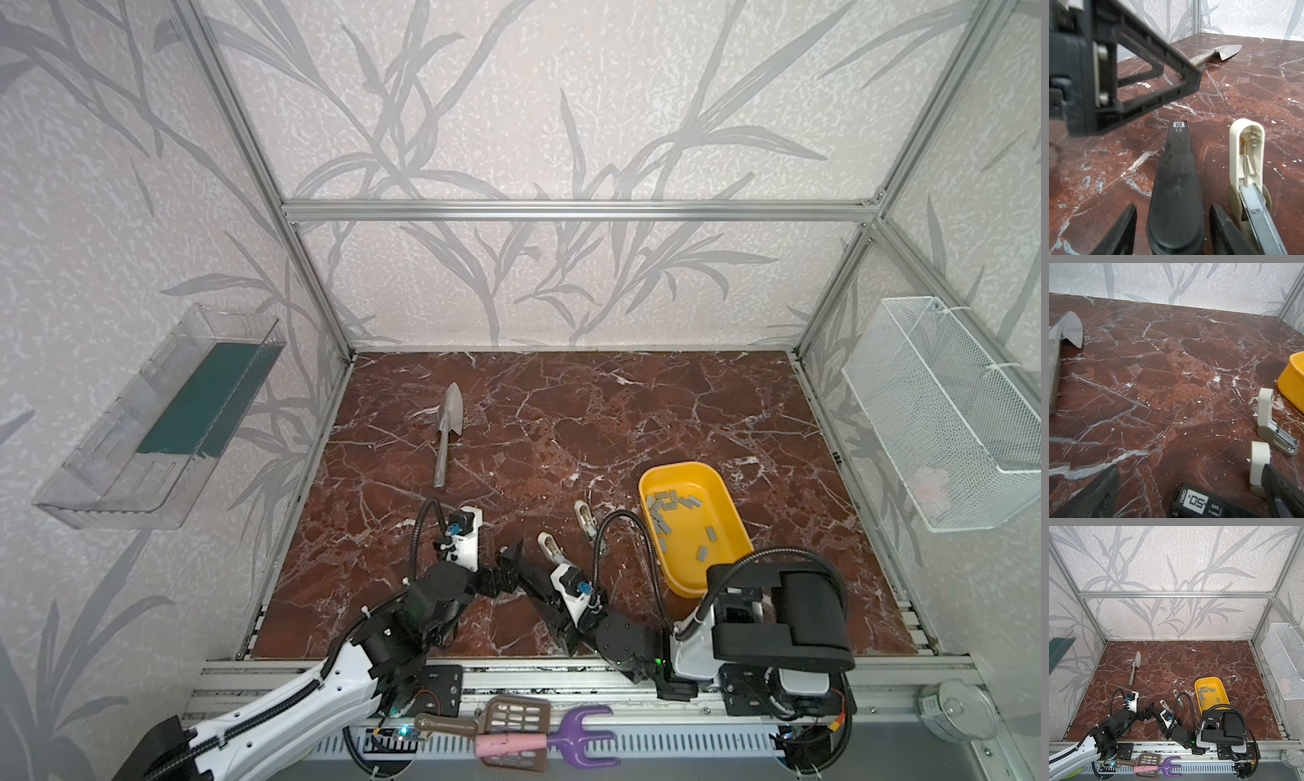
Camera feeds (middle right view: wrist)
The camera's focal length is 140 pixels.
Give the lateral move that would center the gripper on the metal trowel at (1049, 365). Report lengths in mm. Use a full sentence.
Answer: With respect to the gripper tips, the lateral displacement of the metal trowel at (1049, 365) is 191 mm left.
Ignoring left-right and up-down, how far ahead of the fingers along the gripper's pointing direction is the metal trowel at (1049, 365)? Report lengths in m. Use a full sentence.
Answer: Looking down the gripper's axis, the fingertips are behind the metal trowel at (1049, 365) by 0.133 m.
